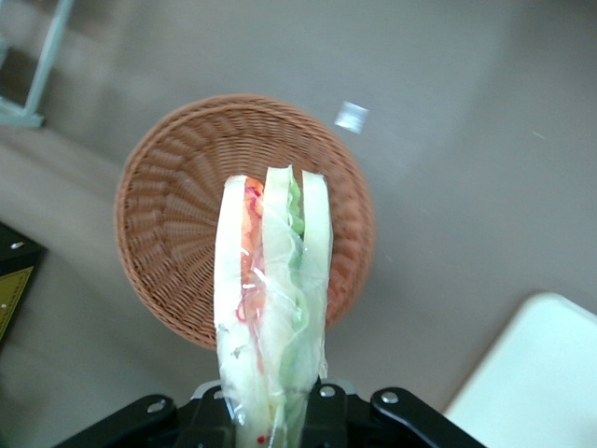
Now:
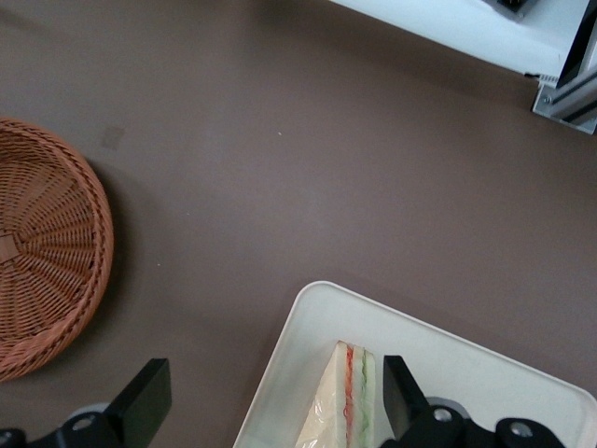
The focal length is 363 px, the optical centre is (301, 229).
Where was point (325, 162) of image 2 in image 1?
[581, 172]
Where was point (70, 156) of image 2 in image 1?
[335, 149]
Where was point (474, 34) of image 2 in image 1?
out of view
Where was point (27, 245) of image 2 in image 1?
hidden
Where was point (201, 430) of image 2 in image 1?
hidden
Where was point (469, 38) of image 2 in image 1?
out of view
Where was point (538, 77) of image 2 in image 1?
out of view
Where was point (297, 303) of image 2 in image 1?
[522, 310]
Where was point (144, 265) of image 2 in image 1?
[375, 256]
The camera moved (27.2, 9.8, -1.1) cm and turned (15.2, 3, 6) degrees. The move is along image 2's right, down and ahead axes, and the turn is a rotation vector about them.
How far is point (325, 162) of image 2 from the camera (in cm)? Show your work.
Same point in image 1: (581, 172)
Lens distortion: small
With the camera's turn undone = (581, 172) rotated by (-15.2, -3, -6) degrees = (546, 243)
Disparity in x = 546 - 325 = 221 px
Pixels from centre = 546 - 301 = 245 px
Depth = (focal length * move right - pixels from centre * move ahead) / disparity = (363 * 27.2 - 245 * (-1.1)) / 221 = (9873.6 - (-269.5)) / 221 = 10143.1 / 221 = 45.9 cm
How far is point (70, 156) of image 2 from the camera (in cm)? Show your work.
Same point in image 1: (335, 149)
Lens distortion: small
With the camera's turn undone = (335, 149) rotated by (-15.2, -3, -6) degrees = (312, 244)
Disparity in x = 312 - 70 = 242 px
Pixels from centre = 312 - 301 = 11 px
Depth = (focal length * move right - pixels from centre * move ahead) / disparity = (363 * 27.2 - 11 * (-1.1)) / 242 = (9873.6 - (-12.1)) / 242 = 9885.7 / 242 = 40.9 cm
